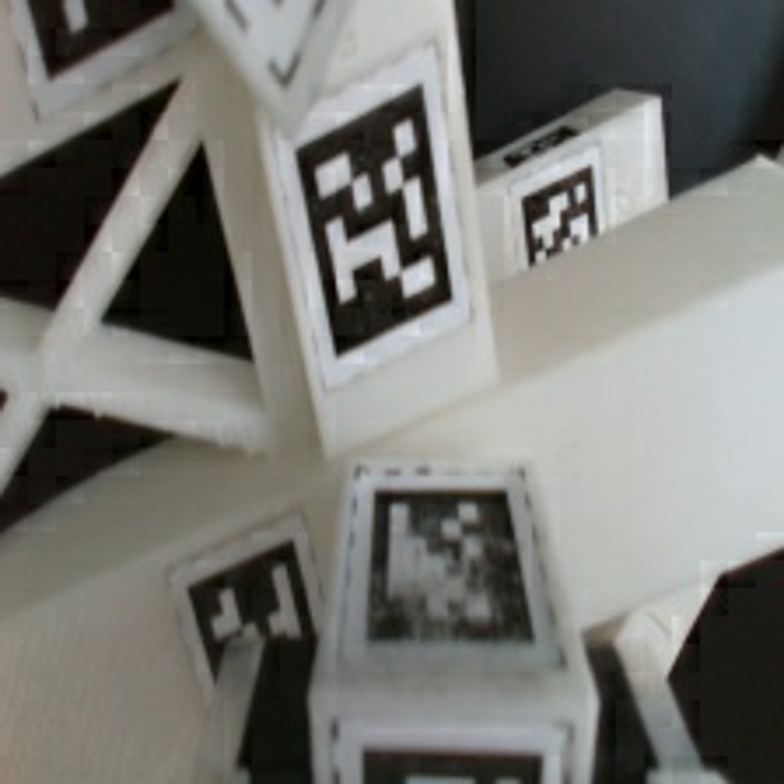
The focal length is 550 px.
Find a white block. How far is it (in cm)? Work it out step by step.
Location: (390, 299)
Endpoints: (283, 235), (474, 212)
Size in the image = √((474 - 283)² + (235 - 212)²) = 192 px
Real size ≈ 3.1 cm
Depth = focal length · real size / size in the image = 550 · 3.1 / 192 = 8.9 cm
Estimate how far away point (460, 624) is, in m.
0.064
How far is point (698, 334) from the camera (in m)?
0.094
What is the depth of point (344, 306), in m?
0.093
